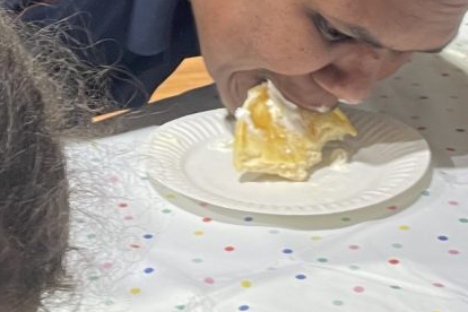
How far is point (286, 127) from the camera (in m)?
1.44
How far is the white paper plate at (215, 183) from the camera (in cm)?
143.5
